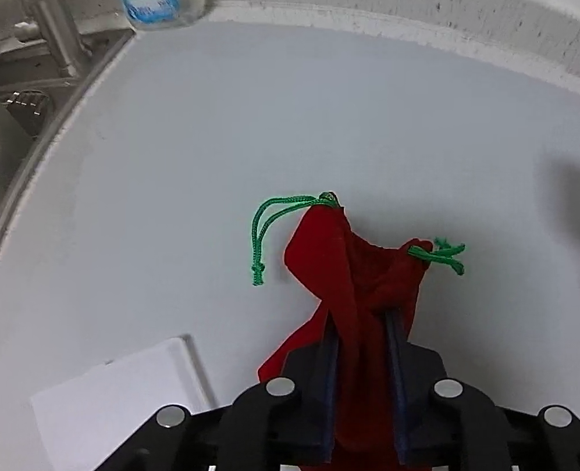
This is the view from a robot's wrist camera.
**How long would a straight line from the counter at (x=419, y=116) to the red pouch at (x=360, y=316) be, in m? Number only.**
0.16

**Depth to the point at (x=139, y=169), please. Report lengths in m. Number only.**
0.21

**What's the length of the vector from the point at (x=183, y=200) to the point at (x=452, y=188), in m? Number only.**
0.16

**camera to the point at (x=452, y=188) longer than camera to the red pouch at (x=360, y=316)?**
yes

